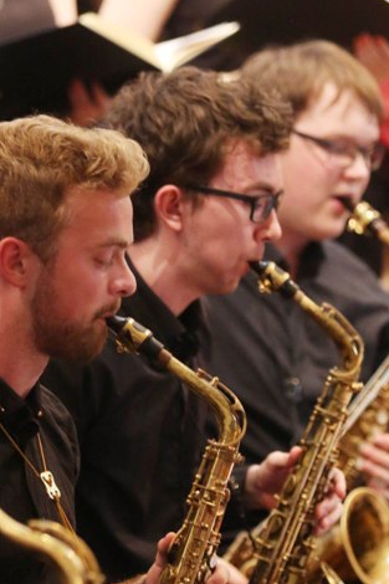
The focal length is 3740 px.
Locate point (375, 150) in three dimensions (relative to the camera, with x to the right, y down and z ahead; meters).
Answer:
(0.39, -0.30, 8.02)

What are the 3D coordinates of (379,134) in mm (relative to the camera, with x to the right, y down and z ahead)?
(414, -351, 8344)

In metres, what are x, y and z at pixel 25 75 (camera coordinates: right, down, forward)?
(-0.34, -0.44, 7.51)

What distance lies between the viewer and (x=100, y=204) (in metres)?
5.29

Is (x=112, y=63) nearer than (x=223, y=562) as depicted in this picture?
No

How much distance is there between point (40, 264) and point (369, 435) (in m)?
2.33

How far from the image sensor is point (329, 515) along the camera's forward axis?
6680 millimetres

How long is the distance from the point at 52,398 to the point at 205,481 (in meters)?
0.32

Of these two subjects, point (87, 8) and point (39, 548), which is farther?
point (87, 8)

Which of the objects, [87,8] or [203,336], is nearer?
[203,336]

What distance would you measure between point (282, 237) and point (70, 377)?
1706mm

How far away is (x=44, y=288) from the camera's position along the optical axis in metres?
5.23

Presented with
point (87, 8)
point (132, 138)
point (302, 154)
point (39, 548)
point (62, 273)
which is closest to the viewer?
point (39, 548)

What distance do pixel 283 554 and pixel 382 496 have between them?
0.73 m

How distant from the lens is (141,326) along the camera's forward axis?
5.95m

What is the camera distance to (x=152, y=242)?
635cm

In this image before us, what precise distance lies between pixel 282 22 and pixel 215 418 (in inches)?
79.8

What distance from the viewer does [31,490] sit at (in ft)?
16.8

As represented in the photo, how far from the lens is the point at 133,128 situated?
6.44m

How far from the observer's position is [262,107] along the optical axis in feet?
21.3

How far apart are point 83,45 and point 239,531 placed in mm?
1000

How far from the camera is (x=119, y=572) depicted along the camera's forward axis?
19.8ft

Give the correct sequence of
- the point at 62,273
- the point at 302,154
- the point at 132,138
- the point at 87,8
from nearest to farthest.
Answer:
the point at 62,273 → the point at 132,138 → the point at 302,154 → the point at 87,8
